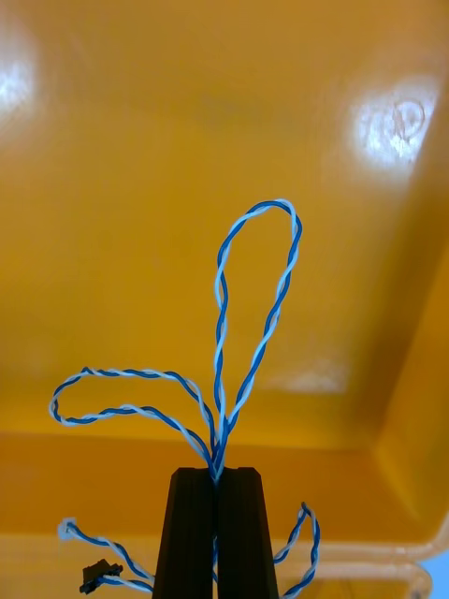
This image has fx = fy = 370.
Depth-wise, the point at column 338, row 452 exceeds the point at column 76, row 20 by 3.9 in.
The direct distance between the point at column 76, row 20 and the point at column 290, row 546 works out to 11.0 in.
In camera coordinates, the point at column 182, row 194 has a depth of 7.5 in.
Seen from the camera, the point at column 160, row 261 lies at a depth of 8.0 in.
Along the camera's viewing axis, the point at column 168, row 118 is 7.0 in out.
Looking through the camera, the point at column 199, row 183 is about 7.5 in away.
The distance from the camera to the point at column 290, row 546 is 7.8 in.
